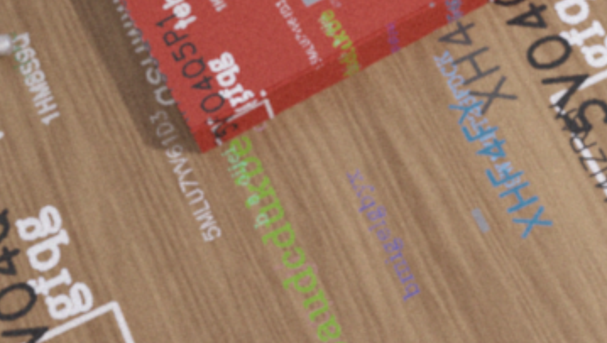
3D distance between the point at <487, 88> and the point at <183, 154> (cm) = 8.9
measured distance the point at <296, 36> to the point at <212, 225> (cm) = 5.8
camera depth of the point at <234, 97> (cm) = 42.7
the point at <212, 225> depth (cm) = 42.9
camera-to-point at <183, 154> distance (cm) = 44.0
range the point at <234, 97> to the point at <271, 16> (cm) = 2.7
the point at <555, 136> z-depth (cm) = 42.6
